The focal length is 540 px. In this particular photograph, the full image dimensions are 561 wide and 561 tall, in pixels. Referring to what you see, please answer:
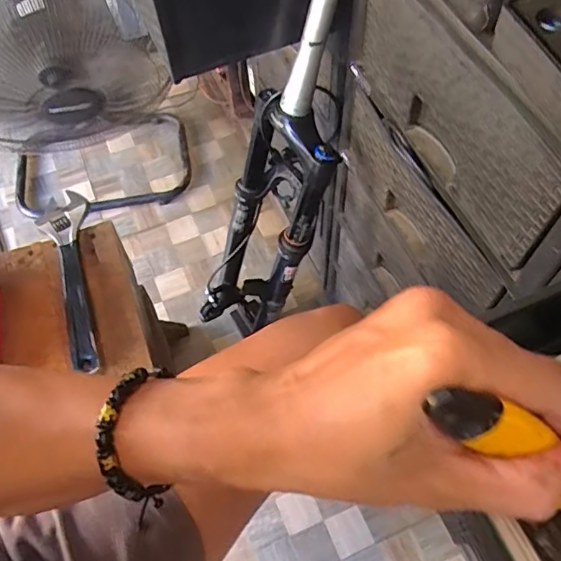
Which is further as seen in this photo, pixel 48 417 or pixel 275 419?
pixel 48 417

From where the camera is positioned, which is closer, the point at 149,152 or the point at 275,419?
the point at 275,419

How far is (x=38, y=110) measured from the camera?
41.43 inches

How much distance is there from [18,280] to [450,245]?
0.565 metres

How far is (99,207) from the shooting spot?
1.311 meters

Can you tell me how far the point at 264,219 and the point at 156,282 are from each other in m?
0.302

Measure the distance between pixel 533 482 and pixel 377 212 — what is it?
58.2cm

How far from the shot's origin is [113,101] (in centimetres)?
109.2

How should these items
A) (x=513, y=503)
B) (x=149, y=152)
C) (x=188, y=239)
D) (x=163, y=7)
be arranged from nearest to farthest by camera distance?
(x=513, y=503) → (x=163, y=7) → (x=188, y=239) → (x=149, y=152)

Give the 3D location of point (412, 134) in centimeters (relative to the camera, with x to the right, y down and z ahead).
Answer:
(14.5, -16.1, 59.3)

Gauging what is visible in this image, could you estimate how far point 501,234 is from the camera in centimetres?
48.7

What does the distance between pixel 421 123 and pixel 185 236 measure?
0.812 m

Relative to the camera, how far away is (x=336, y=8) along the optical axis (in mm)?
600

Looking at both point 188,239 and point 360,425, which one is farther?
point 188,239

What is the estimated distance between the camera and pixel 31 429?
0.266 metres

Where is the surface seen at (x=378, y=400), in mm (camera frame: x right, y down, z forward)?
(36, 44, 198)

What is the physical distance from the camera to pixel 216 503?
466 millimetres

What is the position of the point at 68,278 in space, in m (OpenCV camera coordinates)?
(-0.286, -0.002, 0.730)

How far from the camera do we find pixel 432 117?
1.757 ft

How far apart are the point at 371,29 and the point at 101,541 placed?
555 mm

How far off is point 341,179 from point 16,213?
874 millimetres

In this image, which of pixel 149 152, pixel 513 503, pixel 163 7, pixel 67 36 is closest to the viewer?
pixel 513 503

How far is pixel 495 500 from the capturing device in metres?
0.199
